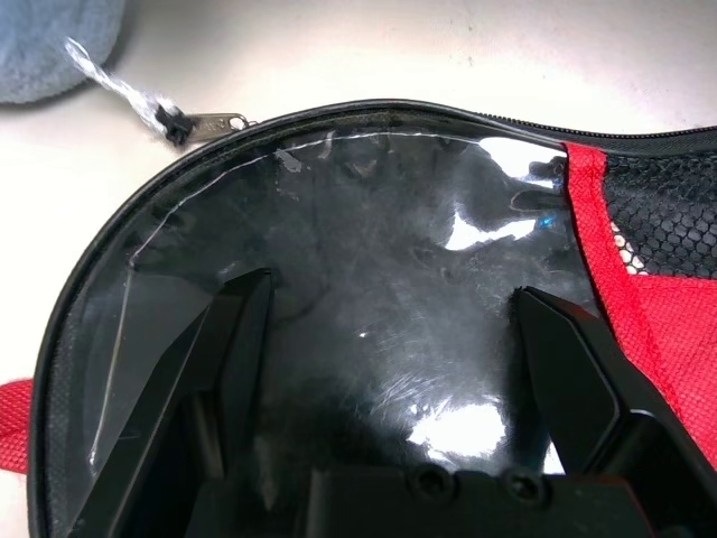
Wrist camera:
The distance from the camera to point (267, 145) is fifteen centimetres.
In the comparison between point (607, 381) and point (462, 274), the closer to the camera is point (607, 381).
Of point (595, 123) and point (666, 364), the lower depth value goes to point (666, 364).
Ranking point (329, 520) and point (207, 248) by depth, the farther comes out as point (207, 248).
In the real scene, point (666, 364) and point (207, 248) are separated by fifteen centimetres, point to point.
